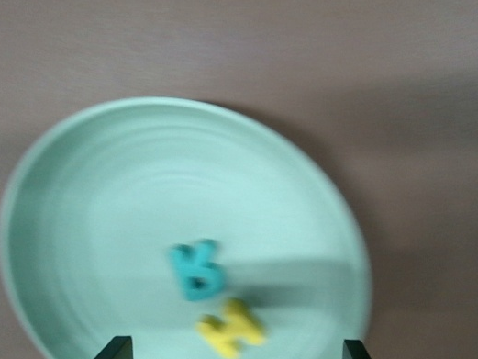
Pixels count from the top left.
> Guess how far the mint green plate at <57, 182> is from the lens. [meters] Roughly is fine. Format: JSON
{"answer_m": 0.19}
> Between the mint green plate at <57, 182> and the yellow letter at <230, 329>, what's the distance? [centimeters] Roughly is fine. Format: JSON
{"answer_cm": 13}
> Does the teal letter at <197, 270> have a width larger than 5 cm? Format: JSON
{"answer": false}
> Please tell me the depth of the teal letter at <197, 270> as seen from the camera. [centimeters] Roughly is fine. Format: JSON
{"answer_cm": 20}
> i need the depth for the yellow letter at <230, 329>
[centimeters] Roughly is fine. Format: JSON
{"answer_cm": 21}
